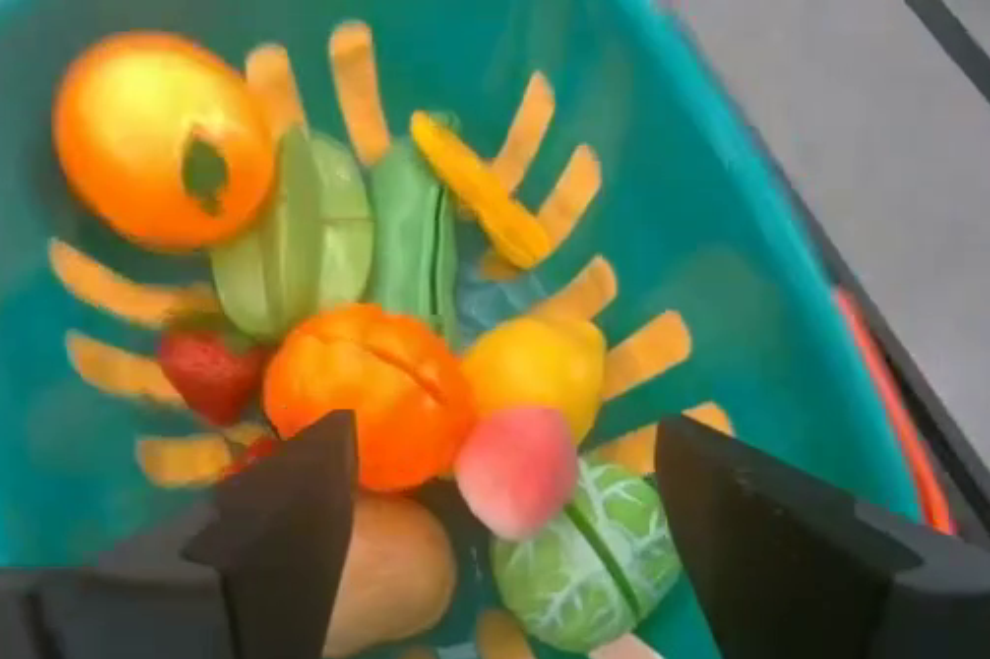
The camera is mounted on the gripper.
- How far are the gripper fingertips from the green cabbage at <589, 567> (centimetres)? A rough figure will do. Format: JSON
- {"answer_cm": 8}
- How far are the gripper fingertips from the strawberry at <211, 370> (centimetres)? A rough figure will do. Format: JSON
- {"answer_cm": 11}
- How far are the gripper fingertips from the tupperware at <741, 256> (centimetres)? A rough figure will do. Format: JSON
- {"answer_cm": 8}
